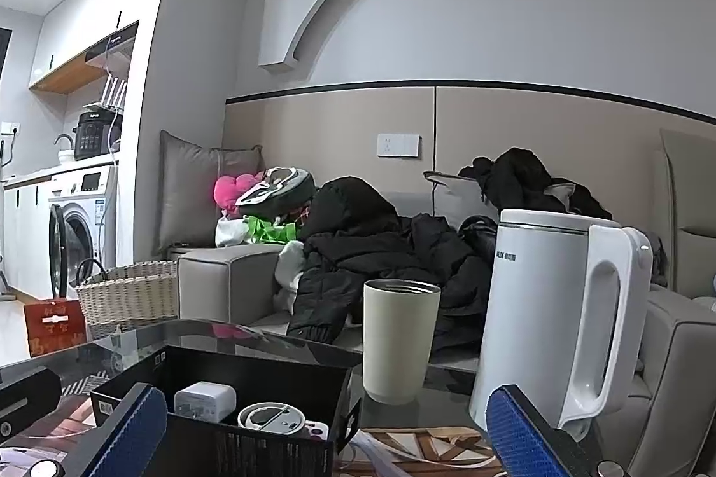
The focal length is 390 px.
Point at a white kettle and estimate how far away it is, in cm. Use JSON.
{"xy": [568, 294], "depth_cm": 29.3}
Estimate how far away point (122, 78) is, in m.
1.728
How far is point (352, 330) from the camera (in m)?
0.922
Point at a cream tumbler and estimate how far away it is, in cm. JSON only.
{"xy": [398, 317], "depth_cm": 38.7}
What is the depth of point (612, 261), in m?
0.250
